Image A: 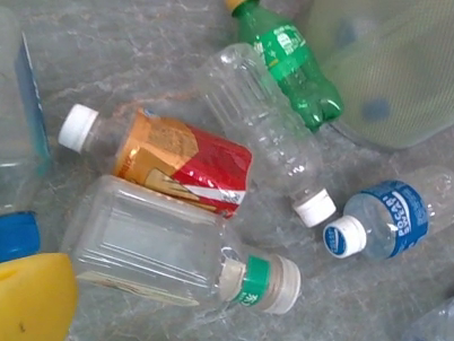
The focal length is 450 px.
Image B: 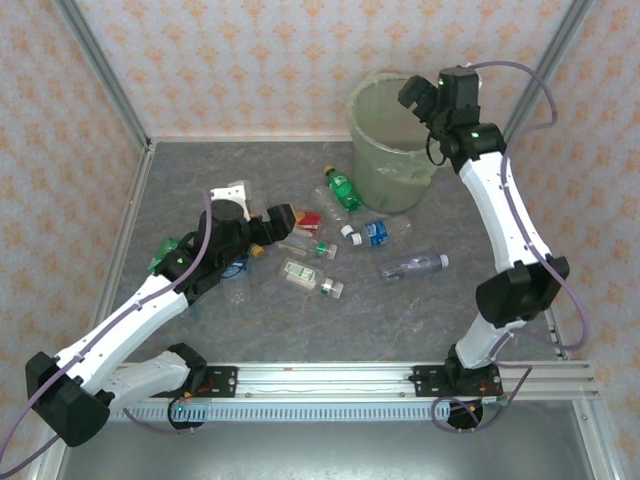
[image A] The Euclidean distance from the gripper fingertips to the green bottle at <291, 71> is 32.2 centimeters.
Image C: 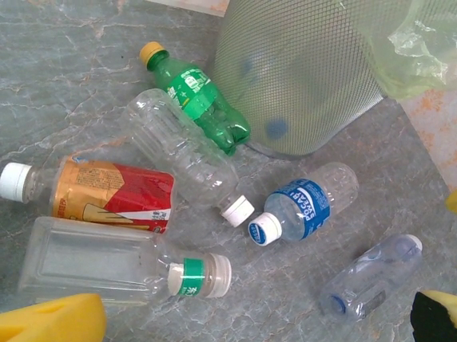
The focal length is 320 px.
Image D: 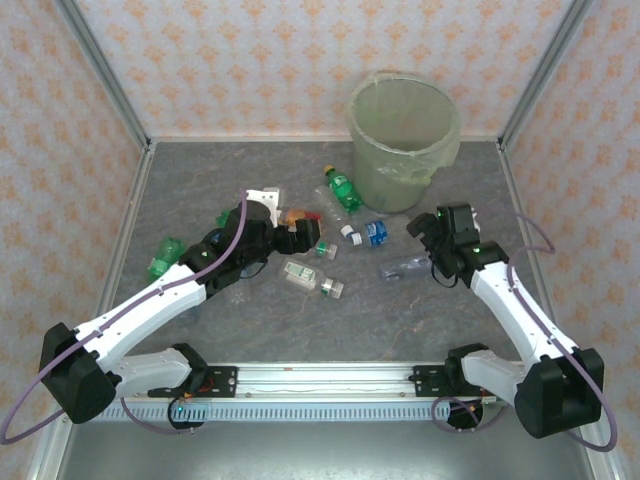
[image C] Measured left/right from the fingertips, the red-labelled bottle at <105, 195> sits 12.2 centimeters to the left.
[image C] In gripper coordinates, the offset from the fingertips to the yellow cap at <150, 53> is 12.4 centimeters to the left, 6.0 centimeters up and 32.8 centimeters forward.
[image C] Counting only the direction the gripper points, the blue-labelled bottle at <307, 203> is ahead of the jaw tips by 23.1 centimeters.
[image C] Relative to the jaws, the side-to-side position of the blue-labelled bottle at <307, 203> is 5.6 centimeters to the right.
